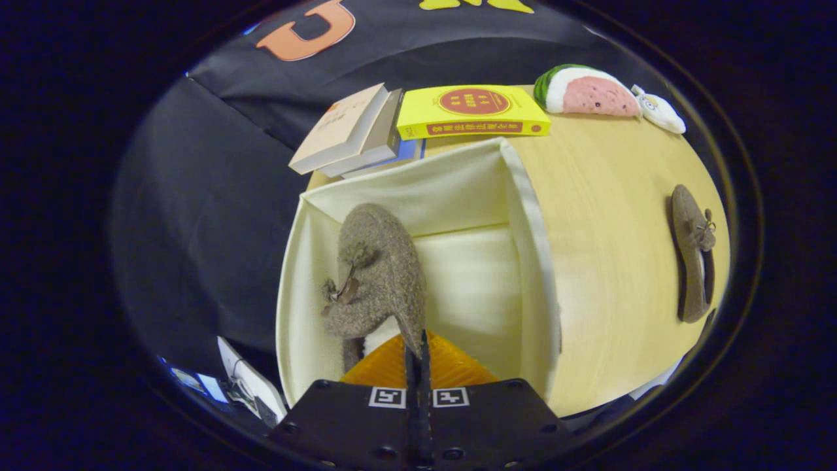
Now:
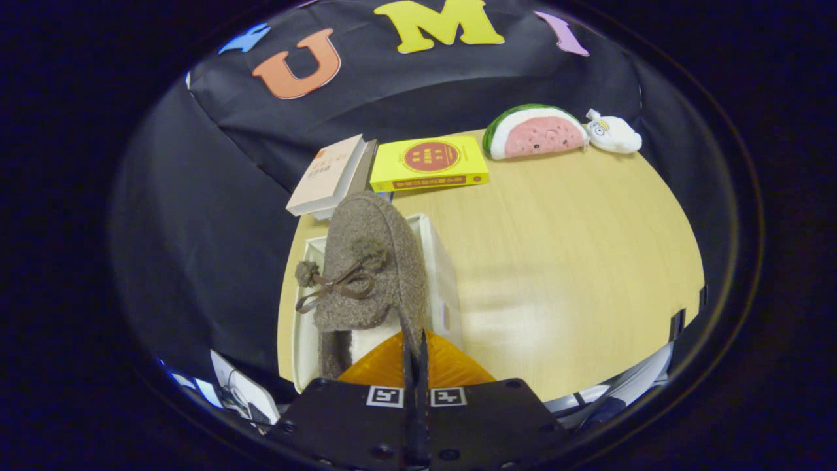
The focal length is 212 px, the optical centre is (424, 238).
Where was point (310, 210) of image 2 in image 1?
[319, 164]
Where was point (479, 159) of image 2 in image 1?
[535, 108]
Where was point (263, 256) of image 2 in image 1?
[271, 229]
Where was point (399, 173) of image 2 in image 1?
[436, 116]
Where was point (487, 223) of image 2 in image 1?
[556, 183]
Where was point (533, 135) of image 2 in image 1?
[594, 93]
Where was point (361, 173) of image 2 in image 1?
[384, 119]
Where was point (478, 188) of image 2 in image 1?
[538, 141]
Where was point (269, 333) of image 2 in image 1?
hidden
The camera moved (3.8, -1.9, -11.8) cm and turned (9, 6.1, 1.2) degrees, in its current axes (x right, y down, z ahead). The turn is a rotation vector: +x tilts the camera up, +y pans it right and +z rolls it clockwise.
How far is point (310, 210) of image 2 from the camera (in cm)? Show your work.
Match in image 1: (319, 164)
Lens distortion: too large to triangulate
Depth ≈ 44.3 cm
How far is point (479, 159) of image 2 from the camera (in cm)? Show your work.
Match in image 1: (535, 108)
Lens distortion: too large to triangulate
Depth ≈ 44.9 cm
